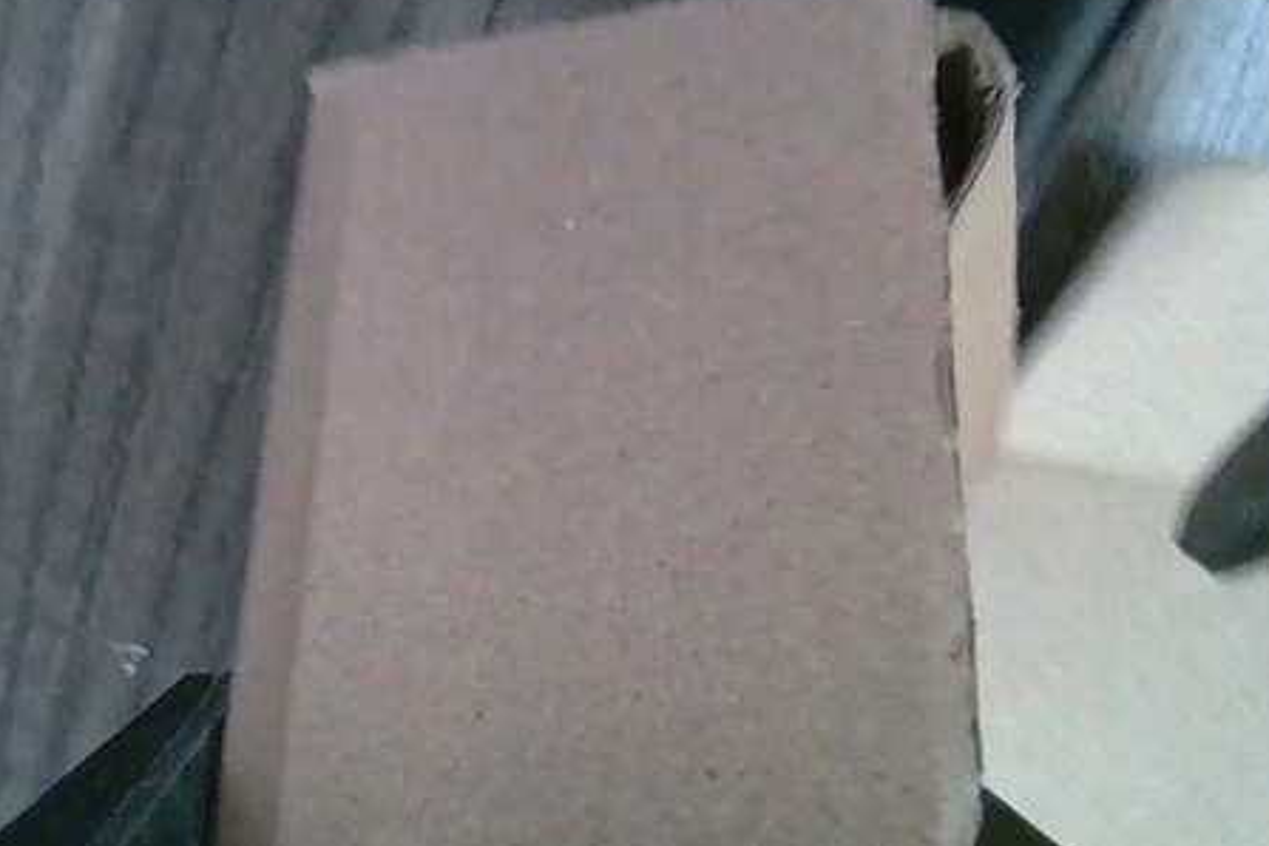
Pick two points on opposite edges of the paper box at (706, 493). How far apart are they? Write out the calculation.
Real span ≈ 4.2 cm
Opposite edges: (264, 464), (960, 511)
Span in the image = √((960 - 264)² + (511 - 464)²) = 698 px
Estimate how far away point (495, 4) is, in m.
0.163
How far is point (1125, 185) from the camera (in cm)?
16.7
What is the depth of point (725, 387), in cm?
6.2
